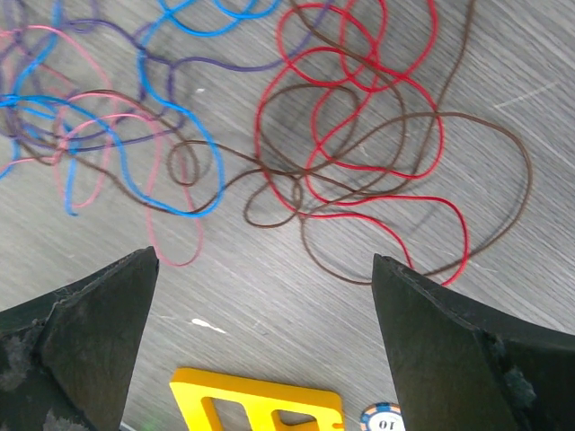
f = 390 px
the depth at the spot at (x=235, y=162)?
About 22.9 cm from the camera.
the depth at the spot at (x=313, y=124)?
About 21.4 cm from the camera.
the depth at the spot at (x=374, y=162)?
About 21.9 cm from the camera.
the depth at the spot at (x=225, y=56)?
About 20.6 cm from the camera.
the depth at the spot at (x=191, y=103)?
About 21.8 cm from the camera.
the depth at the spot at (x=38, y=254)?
About 27.7 cm from the camera.
